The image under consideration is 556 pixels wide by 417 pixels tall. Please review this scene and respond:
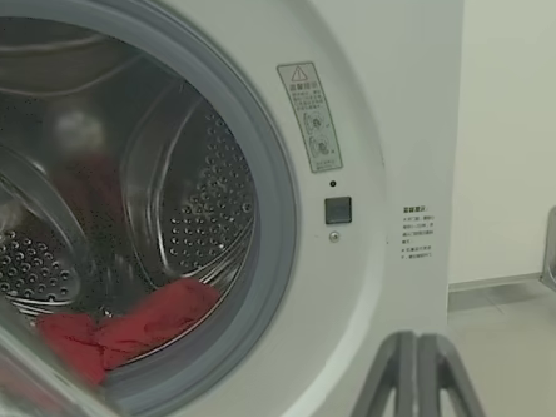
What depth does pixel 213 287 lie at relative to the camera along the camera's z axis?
18.93 inches

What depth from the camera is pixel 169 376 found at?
485 millimetres

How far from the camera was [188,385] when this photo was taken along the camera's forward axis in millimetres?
488

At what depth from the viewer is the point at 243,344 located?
1.591 feet

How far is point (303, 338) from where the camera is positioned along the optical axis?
0.484 metres

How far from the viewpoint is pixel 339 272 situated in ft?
1.564
